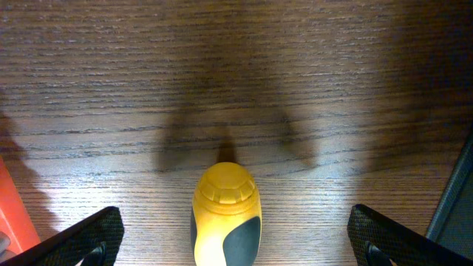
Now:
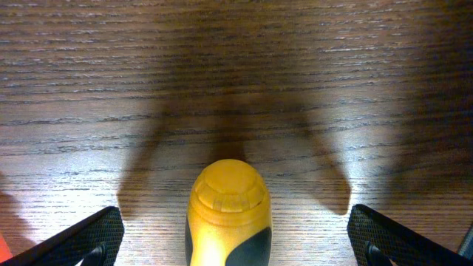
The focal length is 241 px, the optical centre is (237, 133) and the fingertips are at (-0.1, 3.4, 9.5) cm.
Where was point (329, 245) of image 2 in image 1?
[312, 236]
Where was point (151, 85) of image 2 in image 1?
[163, 102]
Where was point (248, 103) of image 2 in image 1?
[241, 116]
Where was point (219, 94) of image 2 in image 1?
[218, 109]
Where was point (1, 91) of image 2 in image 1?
[42, 107]
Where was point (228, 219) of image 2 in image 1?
[225, 209]
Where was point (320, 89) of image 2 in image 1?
[300, 105]
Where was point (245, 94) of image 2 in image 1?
[239, 109]
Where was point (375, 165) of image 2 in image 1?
[348, 167]
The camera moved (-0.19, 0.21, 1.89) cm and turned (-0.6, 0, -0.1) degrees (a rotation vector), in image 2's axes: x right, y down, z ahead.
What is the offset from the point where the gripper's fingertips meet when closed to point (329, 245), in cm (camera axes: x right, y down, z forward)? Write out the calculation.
In image 1: (312, 236)
Lens distortion: small
Without the rotation = (312, 236) rotated by (0.6, 0, 0.1) degrees = (311, 233)
Parallax in x = 311 - 329 = -18 px
Pixels from centre = 311 - 237 = 74 px
Depth = (focal length * move right - pixels from centre * move ahead) / parallax = (241 * (-0.19) - 74 * 1.89) / (-18) = (-45.79 - 139.86) / (-18) = -185.65 / (-18) = 10.3 cm
Right of the camera = (x - centre x) * depth / focal length = (329 - 237) * 10.3 / 241 = 3.9 cm
Down from the camera = (y - centre y) * depth / focal length = (245 - 133) * 10.3 / 241 = 4.8 cm
From the fingertips = (right, down, depth) - fingertips = (3.9, 4.8, 10.3) - (-0.1, 3.4, 9.5) = (4.0, 1.4, 0.8) cm
Between the fingers? maybe
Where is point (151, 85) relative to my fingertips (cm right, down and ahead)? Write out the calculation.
In image 1: (163, 102)
Lens distortion: small
Without the rotation = (163, 102) rotated by (0.6, 0, 0.1) degrees = (163, 99)
Parallax in y = 99 - 85 = 14 px
Pixels from centre = 99 - 133 = -34 px
Depth = (focal length * move down - pixels from centre * move ahead) / parallax = (241 * 0.21 - (-34) * 1.89) / 14 = (50.61 - (-64.26)) / 14 = 114.87 / 14 = 8.2 cm
Right of the camera = (x - centre x) * depth / focal length = (151 - 237) * 8.2 / 241 = -2.9 cm
Down from the camera = (y - centre y) * depth / focal length = (85 - 133) * 8.2 / 241 = -1.6 cm
From the fingertips = (right, down, depth) - fingertips = (-2.9, -1.6, 8.2) - (-0.1, 3.4, 9.5) = (-2.8, -5.0, -1.3) cm
Between the fingers? no
